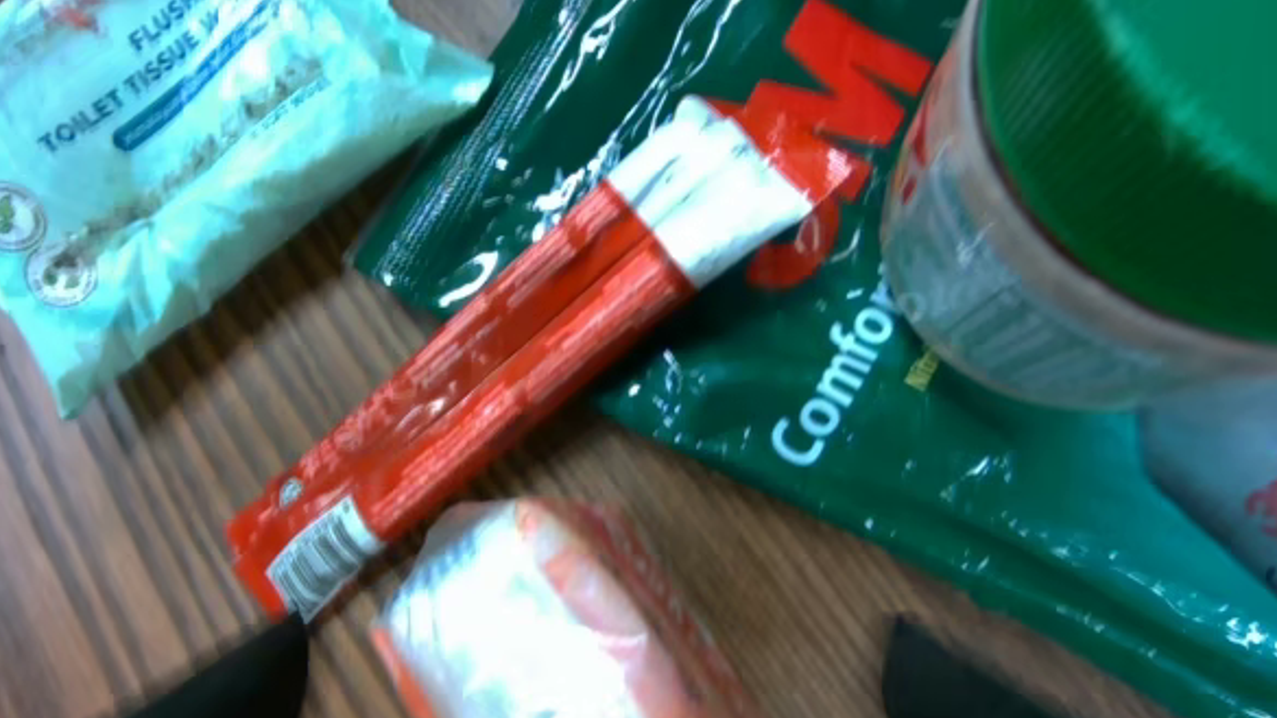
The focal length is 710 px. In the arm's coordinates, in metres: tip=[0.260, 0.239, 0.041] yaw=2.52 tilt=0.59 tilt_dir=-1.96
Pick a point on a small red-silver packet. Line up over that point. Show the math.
Small red-silver packet: at (562, 673)
Spot straight below the gripper: (593, 647)
Error right in the image ~ -0.001 m
Error up in the image ~ 0.001 m
Image right, in the arm's axes = (cos(yaw), sin(yaw)) = (cos(2.52), sin(2.52)) = (-0.813, 0.582)
Image up, in the arm's axes = (-sin(yaw), cos(yaw)) = (-0.582, -0.813)
Move = error right * image right + error up * image up = -0.001 * (-0.813, 0.582) + 0.001 * (-0.582, -0.813) = (0.000, -0.001) m
Target = tip + move = (0.260, 0.239) + (0.000, -0.001) = (0.260, 0.238) m
Length of the move = sqrt(0.000**2 + (-0.001)**2) = 0.001 m
Lined up before the move (within 0.02 m)? 0.001 < 0.02, so yes
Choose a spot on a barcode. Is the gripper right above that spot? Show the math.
Barcode: at (319, 564)
Spot straight below the gripper: (593, 647)
Error right in the image ~ -0.066 m
Error up in the image ~ 0.004 m
Image right, in the arm's axes = (cos(yaw), sin(yaw)) = (cos(2.52), sin(2.52)) = (-0.813, 0.582)
Image up, in the arm's axes = (-sin(yaw), cos(yaw)) = (-0.582, -0.813)
Move = error right * image right + error up * image up = -0.066 * (-0.813, 0.582) + 0.004 * (-0.582, -0.813) = (0.051, -0.042) m
Target = tip + move = (0.260, 0.239) + (0.051, -0.042) = (0.311, 0.197) m
Length of the move = sqrt(0.051**2 + (-0.042)**2) = 0.066 m
Lined up (within 0.02 m)? 0.066 >= 0.02, so no
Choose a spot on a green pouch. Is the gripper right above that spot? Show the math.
Green pouch: at (789, 385)
Spot straight below the gripper: (593, 647)
Error right in the image ~ 0.031 m
Error up in the image ~ 0.041 m
Image right, in the arm's axes = (cos(yaw), sin(yaw)) = (cos(2.52), sin(2.52)) = (-0.813, 0.582)
Image up, in the arm's axes = (-sin(yaw), cos(yaw)) = (-0.582, -0.813)
Move = error right * image right + error up * image up = 0.031 * (-0.813, 0.582) + 0.041 * (-0.582, -0.813) = (-0.049, -0.015) m
Target = tip + move = (0.260, 0.239) + (-0.049, -0.015) = (0.211, 0.224) m
Length of the move = sqrt((-0.049)**2 + (-0.015)**2) = 0.051 m
Lined up (within 0.02 m)? 0.051 >= 0.02, so no
